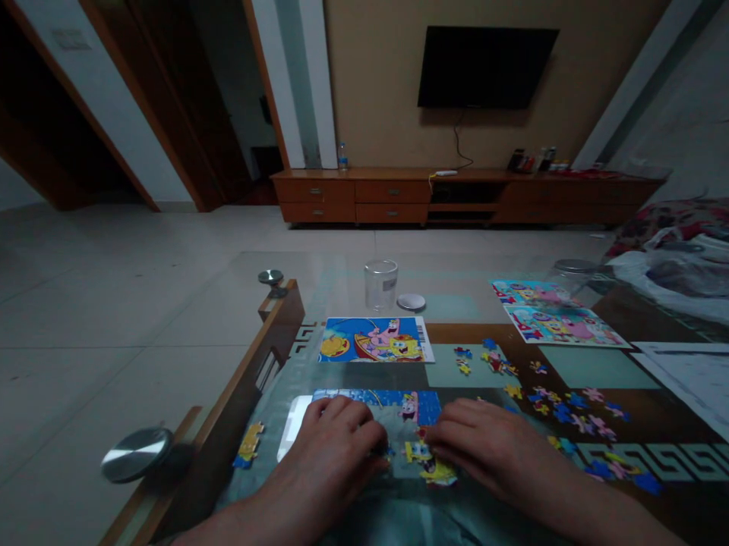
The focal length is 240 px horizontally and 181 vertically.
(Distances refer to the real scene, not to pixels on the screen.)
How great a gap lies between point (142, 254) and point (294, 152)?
4.137 feet

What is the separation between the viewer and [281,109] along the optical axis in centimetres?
142.2

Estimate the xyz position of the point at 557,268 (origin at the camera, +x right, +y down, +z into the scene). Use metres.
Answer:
(0.308, -0.010, 0.362)

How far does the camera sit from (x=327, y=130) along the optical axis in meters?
1.51

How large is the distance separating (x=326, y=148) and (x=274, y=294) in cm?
152.8

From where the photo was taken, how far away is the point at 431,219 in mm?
1565

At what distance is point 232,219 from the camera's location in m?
1.95

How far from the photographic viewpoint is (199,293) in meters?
1.13

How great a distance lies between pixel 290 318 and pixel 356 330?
0.25 m

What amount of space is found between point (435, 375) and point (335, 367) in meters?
0.19

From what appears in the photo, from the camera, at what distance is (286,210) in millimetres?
1567

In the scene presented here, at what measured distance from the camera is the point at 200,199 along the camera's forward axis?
6.445 ft

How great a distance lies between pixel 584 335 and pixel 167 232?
2259 mm

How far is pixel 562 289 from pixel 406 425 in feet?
1.49

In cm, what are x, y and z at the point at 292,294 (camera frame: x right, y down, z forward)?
(-18.2, 7.4, 61.5)

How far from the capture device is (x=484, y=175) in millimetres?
1540

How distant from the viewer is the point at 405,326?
1.288 feet

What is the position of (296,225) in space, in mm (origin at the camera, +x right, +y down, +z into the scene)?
(-483, -446, 1701)
